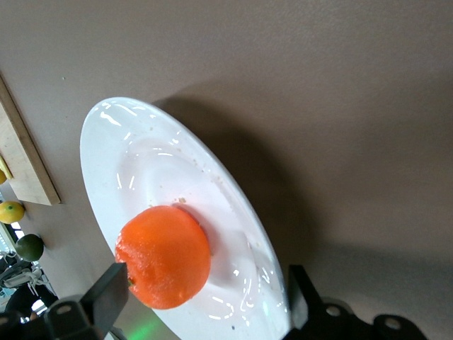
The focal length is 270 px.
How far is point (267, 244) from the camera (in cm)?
12.4
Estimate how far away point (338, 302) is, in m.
0.110
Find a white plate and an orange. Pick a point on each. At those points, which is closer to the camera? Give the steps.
White plate: at (144, 161), depth ≈ 20.8 cm
Orange: at (163, 246), depth ≈ 17.5 cm
Compare the depths: 17.5 < 20.8
Closer to the camera: orange
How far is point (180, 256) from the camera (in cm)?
17.7
